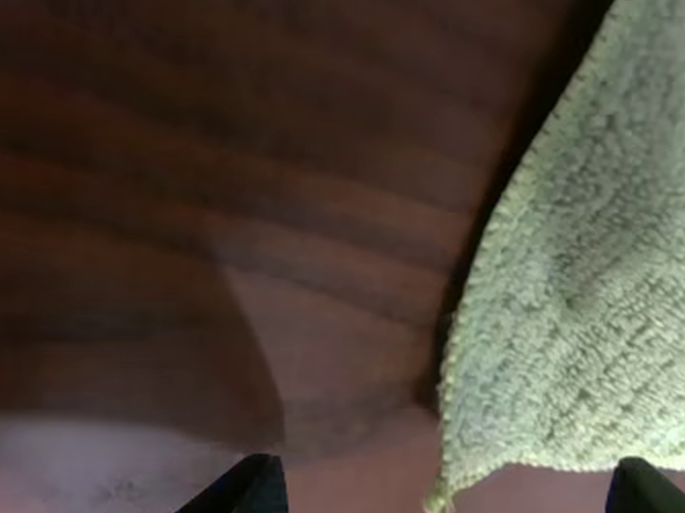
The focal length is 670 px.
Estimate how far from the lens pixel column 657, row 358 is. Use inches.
roughly 4.5 inches
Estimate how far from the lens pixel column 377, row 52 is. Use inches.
roughly 3.1 inches
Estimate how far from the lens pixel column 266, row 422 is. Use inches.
roughly 4.1 inches
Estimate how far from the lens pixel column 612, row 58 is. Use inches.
roughly 3.4 inches
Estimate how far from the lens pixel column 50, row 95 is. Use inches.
roughly 2.8 inches
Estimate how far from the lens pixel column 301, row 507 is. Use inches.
roughly 4.6 inches
